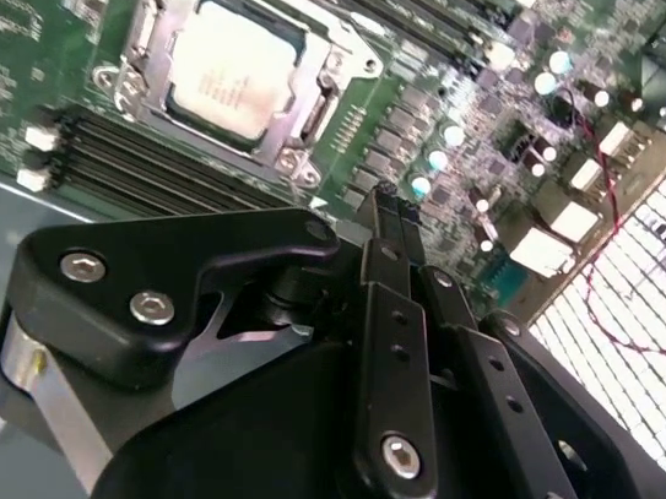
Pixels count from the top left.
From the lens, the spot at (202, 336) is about 3.7 inches away.
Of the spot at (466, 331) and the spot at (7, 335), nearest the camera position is the spot at (7, 335).
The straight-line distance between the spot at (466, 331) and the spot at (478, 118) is 5.4 inches.
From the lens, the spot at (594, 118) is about 8.1 inches away.
